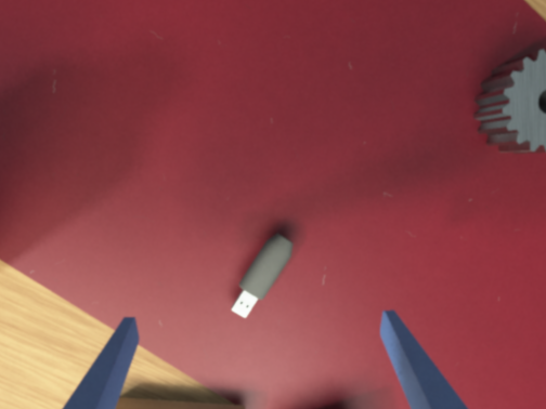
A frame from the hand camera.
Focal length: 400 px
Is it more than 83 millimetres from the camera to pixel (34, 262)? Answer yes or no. yes
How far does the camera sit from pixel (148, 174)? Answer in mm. 192 millimetres
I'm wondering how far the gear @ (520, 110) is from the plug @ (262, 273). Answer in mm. 142 millimetres
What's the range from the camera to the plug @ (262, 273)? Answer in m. 0.192 metres
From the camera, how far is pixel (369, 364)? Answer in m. 0.218 metres
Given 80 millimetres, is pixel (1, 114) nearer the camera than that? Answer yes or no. no
